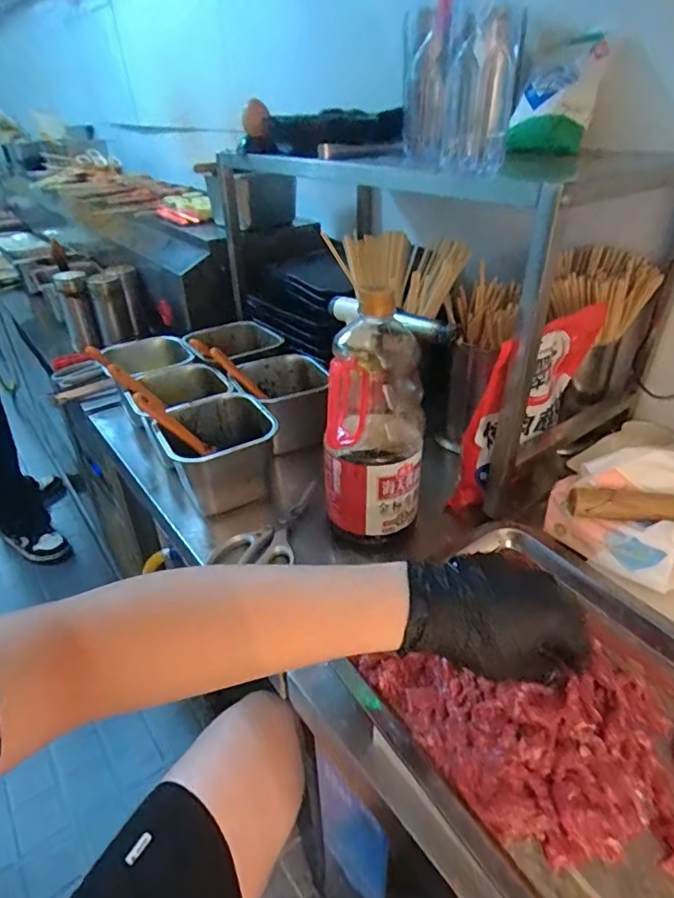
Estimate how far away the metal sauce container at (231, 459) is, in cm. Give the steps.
Edge pixels: (150, 427), (277, 427)
Actual size ≈ 16.1 cm
Size in the image = 277 − 150 = 127 px
Focal length ≈ 530 px
Depth = focal length × actual size ÷ size in the image = 530 × 16.1 ÷ 127 = 67.2 cm
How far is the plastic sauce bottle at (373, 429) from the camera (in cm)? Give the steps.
Edge pixels: (387, 317), (369, 542)
Actual size ≈ 23.8 cm
Size in the image = √((387 − 369)² + (542 − 317)²) = 226 px
Depth = focal length × actual size ÷ size in the image = 530 × 23.8 ÷ 226 = 55.8 cm
